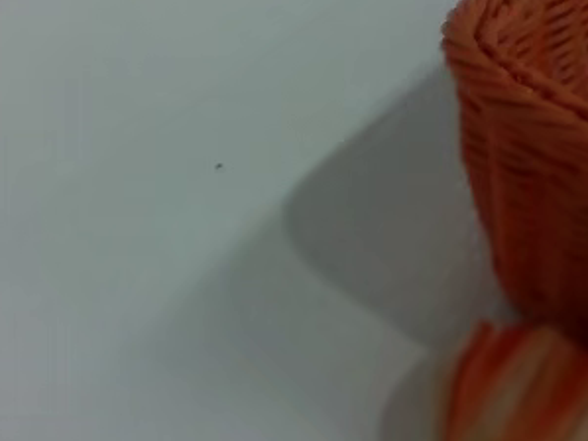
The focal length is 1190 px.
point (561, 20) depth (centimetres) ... 39.0
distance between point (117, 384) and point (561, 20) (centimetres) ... 18.2
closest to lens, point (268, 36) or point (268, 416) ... point (268, 416)
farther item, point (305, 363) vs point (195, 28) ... point (195, 28)
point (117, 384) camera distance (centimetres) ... 33.8
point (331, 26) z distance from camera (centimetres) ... 48.3
